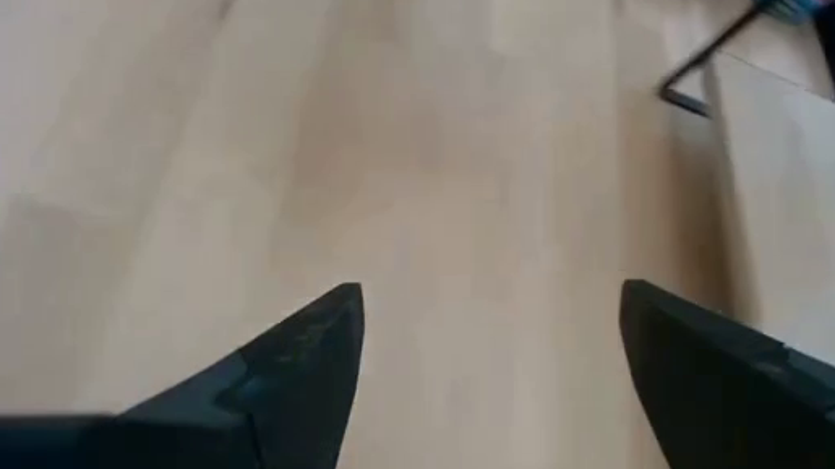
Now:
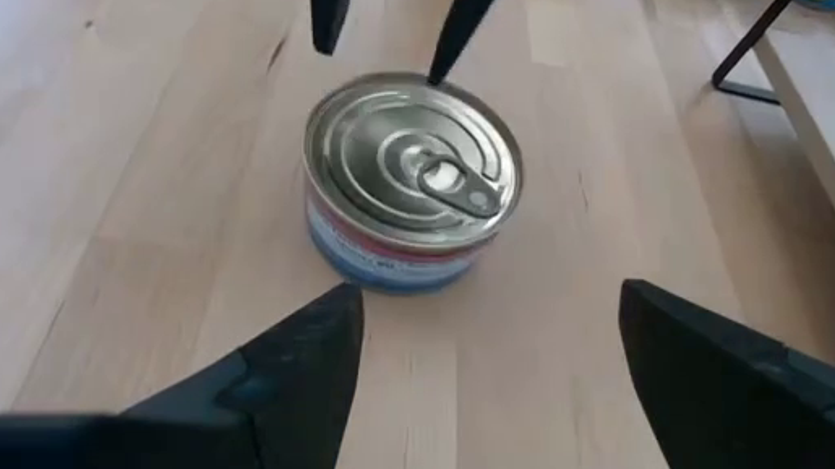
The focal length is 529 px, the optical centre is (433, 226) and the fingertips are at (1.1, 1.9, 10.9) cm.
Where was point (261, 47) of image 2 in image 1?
[209, 0]
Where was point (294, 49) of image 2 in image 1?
[243, 5]
